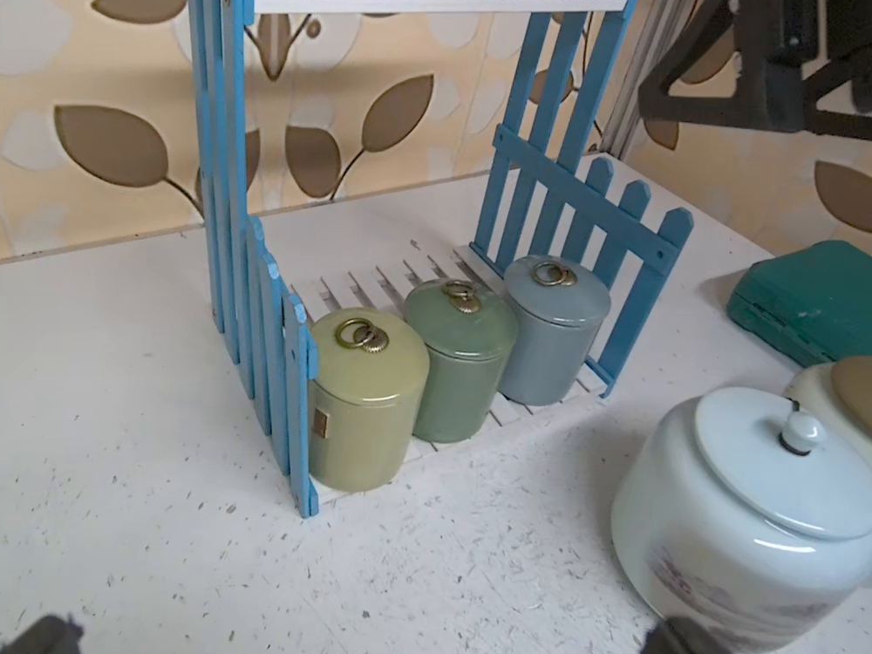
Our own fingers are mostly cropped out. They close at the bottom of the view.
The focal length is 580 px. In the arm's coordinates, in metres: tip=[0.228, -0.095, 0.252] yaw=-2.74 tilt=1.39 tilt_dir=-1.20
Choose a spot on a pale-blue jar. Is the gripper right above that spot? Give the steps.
Pale-blue jar: at (746, 511)
Spot straight below the gripper: below the image
Gap right in the image ≈ 0.218 m
Gap up in the image ≈ 0.139 m
Image right, in the arm's axes = (cos(yaw), sin(yaw)) = (cos(-2.74), sin(-2.74)) = (-0.920, -0.391)
Image up, in the arm's axes = (-sin(yaw), cos(yaw)) = (0.391, -0.920)
Move = gap right * image right + gap up * image up = 0.218 * (-0.920, -0.391) + 0.139 * (0.391, -0.920) = (-0.146, -0.213) m
New position = tip + move = (0.228, -0.095) + (-0.146, -0.213) = (0.082, -0.308) m
Distance to move = sqrt((-0.146)^2 + (-0.213)^2) = 0.258 m
Lined up (within 0.02 m)? 0.258 >= 0.02, so no
